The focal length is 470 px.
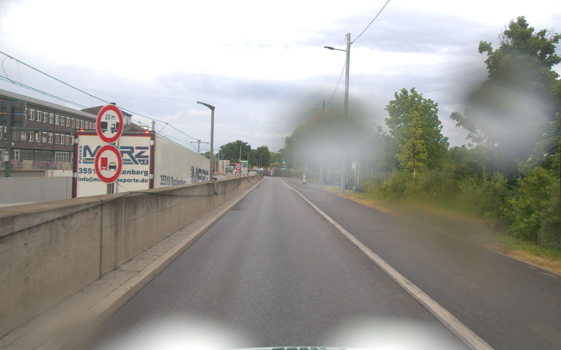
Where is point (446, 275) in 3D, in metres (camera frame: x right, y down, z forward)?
(2.35, 1.43, 6.85)

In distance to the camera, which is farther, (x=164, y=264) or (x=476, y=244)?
(x=476, y=244)

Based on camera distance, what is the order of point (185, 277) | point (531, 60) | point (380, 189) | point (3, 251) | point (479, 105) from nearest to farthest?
1. point (3, 251)
2. point (185, 277)
3. point (531, 60)
4. point (479, 105)
5. point (380, 189)

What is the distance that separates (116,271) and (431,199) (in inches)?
685

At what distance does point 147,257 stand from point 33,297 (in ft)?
10.8

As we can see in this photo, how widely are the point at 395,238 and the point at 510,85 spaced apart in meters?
12.3

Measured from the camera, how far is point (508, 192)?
14032mm

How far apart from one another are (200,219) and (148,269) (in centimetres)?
673

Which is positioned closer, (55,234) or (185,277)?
(55,234)

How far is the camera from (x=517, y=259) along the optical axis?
27.5ft

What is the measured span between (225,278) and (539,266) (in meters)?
5.07

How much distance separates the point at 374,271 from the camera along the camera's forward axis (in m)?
7.38

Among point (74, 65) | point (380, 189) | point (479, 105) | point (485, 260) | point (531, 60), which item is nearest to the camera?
point (74, 65)

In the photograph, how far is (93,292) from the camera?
17.8 feet

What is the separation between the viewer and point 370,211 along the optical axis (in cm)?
1816

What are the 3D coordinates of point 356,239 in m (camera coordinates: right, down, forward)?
(1.60, 1.44, 10.61)

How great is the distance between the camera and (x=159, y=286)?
6.17 m

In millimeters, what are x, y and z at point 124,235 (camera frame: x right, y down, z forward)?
(-2355, 885, 6933)

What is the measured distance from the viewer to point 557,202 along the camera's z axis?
973 cm

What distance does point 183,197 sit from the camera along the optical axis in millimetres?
11261

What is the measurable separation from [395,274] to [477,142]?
71.6ft

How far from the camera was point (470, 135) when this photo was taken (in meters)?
26.9

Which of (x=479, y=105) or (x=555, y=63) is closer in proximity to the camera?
(x=555, y=63)
